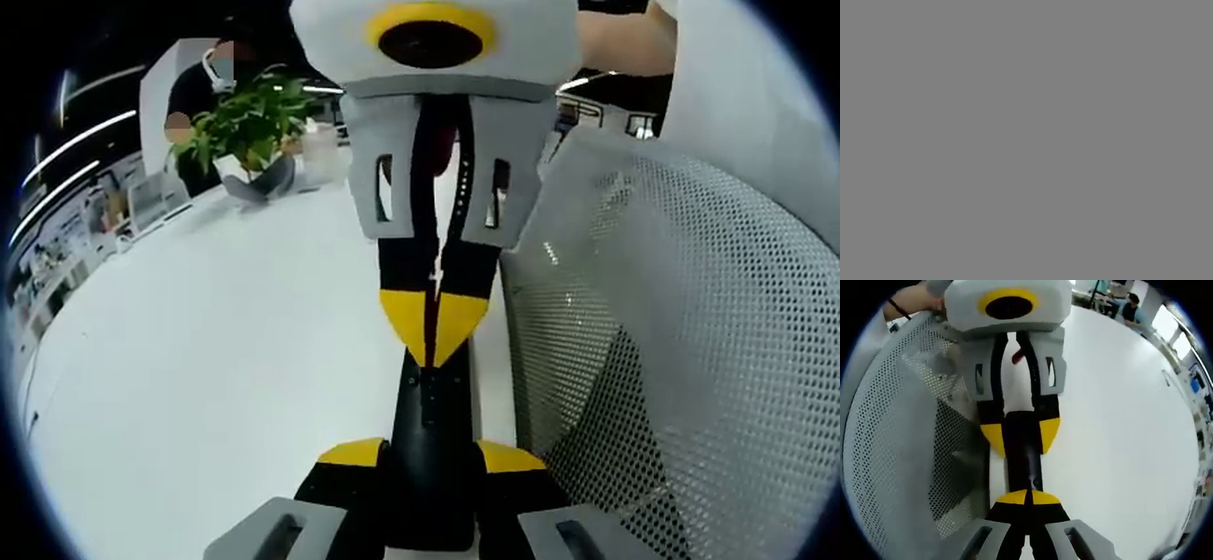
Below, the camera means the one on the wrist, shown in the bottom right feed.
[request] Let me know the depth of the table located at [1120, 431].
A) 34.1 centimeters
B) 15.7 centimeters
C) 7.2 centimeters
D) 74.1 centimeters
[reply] B
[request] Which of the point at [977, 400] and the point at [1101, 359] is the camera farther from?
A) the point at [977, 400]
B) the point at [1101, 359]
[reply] B
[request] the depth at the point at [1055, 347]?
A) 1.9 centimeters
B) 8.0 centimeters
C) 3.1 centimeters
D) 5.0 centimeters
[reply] B
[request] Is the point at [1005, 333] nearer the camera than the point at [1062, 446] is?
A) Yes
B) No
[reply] A
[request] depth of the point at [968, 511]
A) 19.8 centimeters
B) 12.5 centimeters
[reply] B
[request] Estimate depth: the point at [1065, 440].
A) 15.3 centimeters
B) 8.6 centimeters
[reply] A
